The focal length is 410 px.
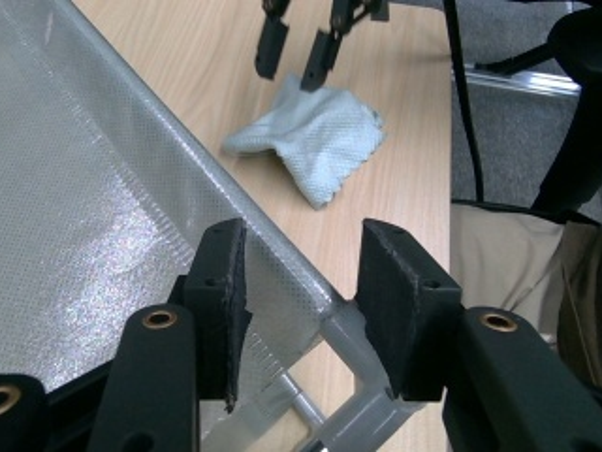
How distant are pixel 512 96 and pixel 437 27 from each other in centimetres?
101.2

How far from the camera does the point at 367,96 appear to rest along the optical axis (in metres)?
0.42

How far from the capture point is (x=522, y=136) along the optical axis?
126.3 centimetres

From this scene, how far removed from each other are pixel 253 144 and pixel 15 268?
0.795ft

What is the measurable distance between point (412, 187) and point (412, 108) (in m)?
0.10

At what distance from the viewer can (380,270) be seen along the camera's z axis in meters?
0.09

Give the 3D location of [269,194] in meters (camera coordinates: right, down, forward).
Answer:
(-0.028, -0.027, 0.358)

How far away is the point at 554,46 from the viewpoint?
0.39 metres

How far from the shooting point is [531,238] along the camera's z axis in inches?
17.09

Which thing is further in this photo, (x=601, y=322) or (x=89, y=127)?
(x=601, y=322)

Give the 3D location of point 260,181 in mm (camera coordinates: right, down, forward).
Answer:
(-37, -39, 365)

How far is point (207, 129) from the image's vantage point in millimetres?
389

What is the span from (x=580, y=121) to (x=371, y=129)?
9.56 inches

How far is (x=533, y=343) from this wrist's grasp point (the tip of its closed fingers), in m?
0.06

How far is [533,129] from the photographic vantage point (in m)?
1.28

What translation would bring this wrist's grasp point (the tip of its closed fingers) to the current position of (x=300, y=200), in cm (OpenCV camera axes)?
(-0.2, -3.0, 24.3)

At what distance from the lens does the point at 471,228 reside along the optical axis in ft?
1.44

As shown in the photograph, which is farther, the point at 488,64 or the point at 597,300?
the point at 488,64

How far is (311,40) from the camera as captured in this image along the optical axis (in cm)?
46.0

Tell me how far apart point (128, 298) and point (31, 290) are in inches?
1.29

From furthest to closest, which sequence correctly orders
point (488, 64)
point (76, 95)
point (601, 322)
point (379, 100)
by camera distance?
point (488, 64) → point (379, 100) → point (601, 322) → point (76, 95)

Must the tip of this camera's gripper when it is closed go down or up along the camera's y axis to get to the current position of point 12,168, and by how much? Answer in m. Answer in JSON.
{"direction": "up", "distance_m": 0.030}

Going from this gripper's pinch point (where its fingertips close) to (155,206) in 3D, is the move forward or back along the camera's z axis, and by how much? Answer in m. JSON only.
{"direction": "forward", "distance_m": 0.020}

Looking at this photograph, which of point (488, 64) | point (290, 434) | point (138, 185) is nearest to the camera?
point (138, 185)

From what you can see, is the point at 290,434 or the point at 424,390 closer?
the point at 424,390

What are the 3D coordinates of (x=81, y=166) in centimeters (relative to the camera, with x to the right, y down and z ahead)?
(-8.4, -2.3, 15.0)

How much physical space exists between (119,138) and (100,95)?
22 millimetres
